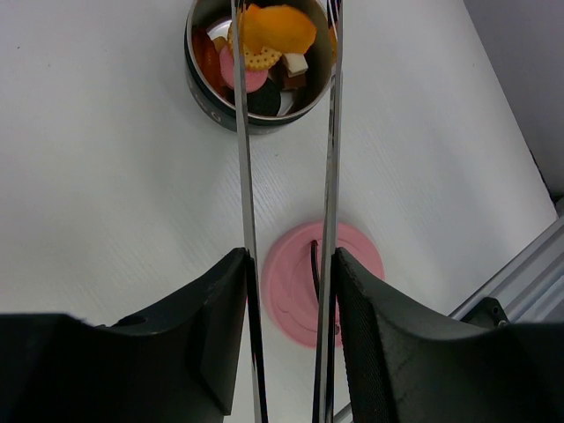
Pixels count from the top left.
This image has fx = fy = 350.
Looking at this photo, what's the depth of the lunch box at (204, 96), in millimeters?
The depth is 261mm.
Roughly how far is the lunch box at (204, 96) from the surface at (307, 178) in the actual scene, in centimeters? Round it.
Looks like 13cm.
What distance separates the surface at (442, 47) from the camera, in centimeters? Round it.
Estimated at 39cm.
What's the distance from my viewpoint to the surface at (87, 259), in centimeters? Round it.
Somewhere near 28cm.
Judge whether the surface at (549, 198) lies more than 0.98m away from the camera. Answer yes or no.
no
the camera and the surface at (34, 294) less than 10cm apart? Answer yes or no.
no
